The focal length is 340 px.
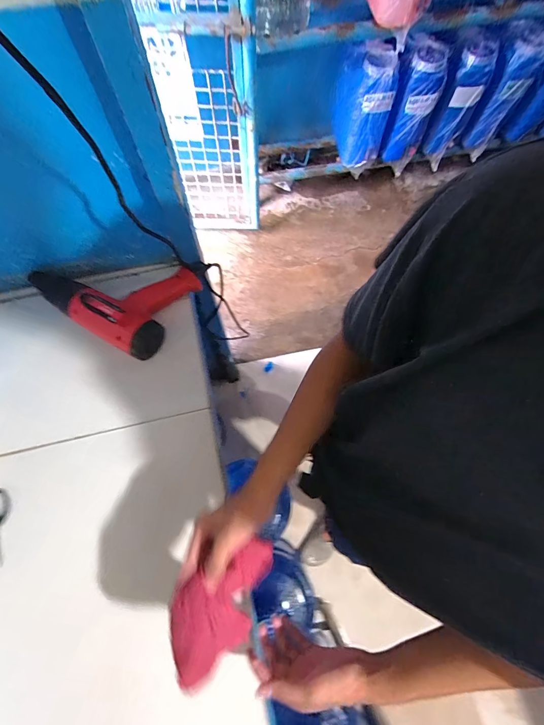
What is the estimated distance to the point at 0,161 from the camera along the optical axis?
426mm

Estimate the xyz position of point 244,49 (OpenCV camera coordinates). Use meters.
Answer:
(-0.079, -0.899, 0.972)

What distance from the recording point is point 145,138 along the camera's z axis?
1.337 feet

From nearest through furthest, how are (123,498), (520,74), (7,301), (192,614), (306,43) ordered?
(192,614) < (123,498) < (7,301) < (306,43) < (520,74)

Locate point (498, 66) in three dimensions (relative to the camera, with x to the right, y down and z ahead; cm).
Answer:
(82.4, -107.9, 123.6)

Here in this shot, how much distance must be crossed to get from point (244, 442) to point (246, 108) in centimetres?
118.2

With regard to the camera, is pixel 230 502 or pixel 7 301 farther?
pixel 7 301

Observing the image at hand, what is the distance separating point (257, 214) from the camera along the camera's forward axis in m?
1.607

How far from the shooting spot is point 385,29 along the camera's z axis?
3.722 ft

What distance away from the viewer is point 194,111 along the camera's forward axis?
1.160 meters

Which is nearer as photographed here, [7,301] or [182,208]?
[182,208]

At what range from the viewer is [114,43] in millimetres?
321

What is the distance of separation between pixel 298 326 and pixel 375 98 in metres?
0.926

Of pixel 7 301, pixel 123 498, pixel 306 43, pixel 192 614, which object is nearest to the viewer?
pixel 192 614

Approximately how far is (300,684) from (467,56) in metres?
1.780

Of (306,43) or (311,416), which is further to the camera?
(306,43)

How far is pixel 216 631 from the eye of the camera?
37.0cm

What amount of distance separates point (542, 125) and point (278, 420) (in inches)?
67.02

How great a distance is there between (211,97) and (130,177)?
871 mm

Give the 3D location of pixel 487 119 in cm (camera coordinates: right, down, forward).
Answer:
(91.1, -102.7, 143.4)

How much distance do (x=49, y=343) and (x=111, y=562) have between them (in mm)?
380

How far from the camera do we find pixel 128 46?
32.5cm

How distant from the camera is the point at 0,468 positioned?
53.6 centimetres
